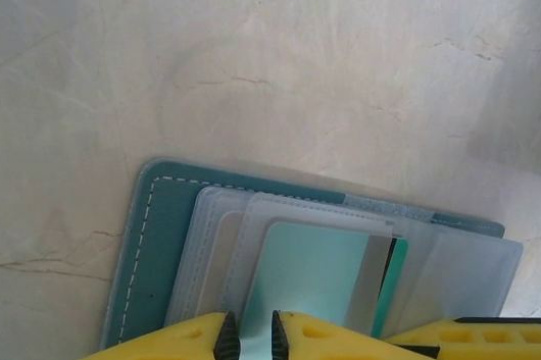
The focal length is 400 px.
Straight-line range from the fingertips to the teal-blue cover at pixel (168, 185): 39 millimeters.
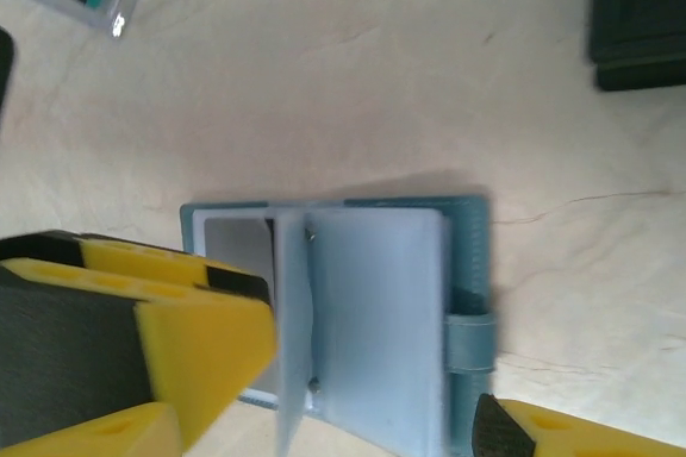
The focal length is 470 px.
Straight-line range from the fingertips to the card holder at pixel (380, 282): 94 millimeters.
